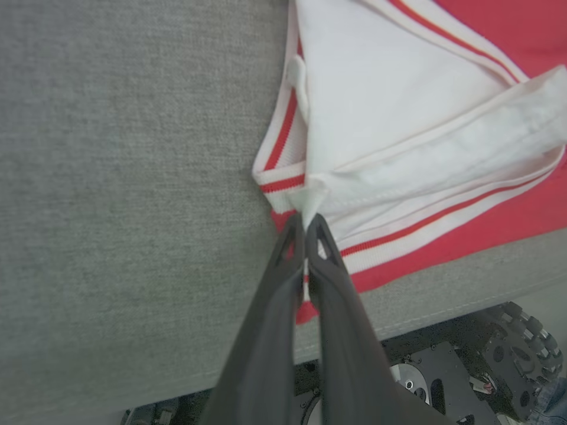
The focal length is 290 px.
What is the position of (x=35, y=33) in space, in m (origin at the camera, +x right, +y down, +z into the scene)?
(-0.072, -0.052, 0.080)

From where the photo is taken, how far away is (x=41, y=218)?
0.085 meters

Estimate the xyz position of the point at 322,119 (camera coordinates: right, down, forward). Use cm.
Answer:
(1.5, -3.6, 10.9)

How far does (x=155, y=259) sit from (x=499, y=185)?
16.5cm

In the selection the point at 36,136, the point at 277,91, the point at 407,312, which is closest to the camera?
the point at 36,136

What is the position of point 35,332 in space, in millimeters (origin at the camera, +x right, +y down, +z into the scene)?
(-74, 36, 86)

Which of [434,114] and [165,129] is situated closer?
[165,129]

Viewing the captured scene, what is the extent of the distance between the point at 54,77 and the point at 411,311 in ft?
0.577

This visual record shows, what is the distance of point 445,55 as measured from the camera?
125 millimetres

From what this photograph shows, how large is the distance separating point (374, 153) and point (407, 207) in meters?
0.032

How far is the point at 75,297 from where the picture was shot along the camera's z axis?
0.089 m

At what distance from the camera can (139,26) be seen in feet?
0.294

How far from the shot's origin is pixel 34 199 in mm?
84

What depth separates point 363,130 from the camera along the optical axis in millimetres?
116

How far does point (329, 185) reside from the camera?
0.110 meters

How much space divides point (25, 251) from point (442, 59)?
0.173 meters

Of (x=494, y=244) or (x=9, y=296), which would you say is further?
(x=494, y=244)

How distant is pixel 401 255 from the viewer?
134mm

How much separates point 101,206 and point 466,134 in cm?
14.6

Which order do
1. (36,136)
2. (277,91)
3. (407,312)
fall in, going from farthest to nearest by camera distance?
(407,312), (277,91), (36,136)

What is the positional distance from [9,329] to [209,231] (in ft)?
0.208

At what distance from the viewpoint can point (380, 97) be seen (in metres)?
0.117
